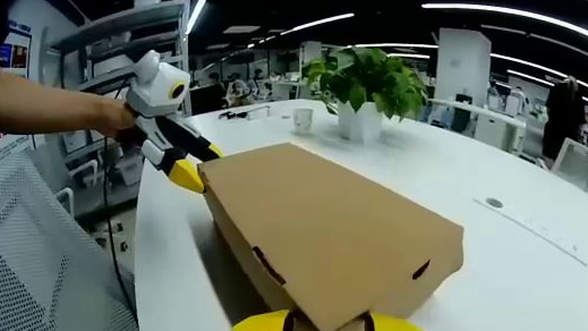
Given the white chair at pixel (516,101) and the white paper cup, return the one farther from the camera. the white chair
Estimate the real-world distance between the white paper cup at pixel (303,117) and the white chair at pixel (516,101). roughly 215.0 inches
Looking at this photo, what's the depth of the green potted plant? roughly 23.1 inches
